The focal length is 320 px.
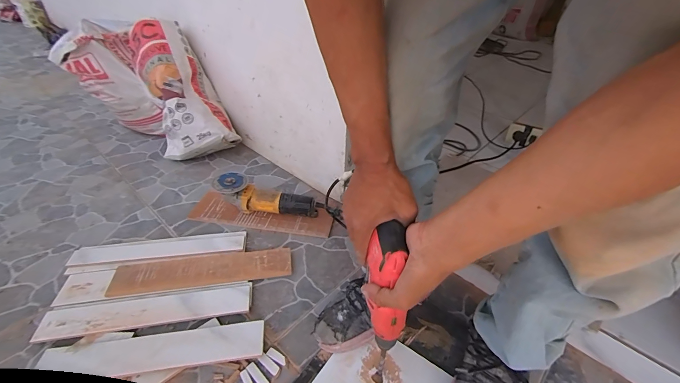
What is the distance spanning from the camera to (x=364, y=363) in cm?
57.5

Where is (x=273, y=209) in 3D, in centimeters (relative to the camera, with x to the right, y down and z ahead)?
(-18.0, 4.8, 86.8)

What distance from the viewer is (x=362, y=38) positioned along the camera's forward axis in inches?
12.63

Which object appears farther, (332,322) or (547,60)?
(547,60)

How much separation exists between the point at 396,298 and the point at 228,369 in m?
0.395

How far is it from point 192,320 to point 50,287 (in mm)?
357

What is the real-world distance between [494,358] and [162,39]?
1247 mm

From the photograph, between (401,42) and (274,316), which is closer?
(401,42)

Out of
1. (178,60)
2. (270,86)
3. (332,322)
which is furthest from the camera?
(178,60)

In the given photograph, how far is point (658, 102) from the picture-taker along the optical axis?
205 mm

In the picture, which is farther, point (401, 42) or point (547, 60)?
point (547, 60)

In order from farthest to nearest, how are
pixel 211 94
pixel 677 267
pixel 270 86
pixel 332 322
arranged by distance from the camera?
pixel 211 94 > pixel 270 86 > pixel 332 322 > pixel 677 267

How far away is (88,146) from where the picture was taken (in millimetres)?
1204

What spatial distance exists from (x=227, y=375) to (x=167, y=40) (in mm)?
1021

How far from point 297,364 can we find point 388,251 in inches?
13.69

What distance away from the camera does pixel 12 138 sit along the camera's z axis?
124.5 cm

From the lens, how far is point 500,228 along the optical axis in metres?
0.287

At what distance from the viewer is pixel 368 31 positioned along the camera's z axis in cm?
32.0

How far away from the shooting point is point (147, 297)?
66.8 centimetres

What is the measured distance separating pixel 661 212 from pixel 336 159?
68.2cm

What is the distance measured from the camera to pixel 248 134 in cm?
116.5

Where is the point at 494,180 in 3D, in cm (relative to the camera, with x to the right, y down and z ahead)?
(14.3, -1.1, 29.6)

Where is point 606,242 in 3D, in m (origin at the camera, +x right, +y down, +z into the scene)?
(0.245, 0.047, 0.293)
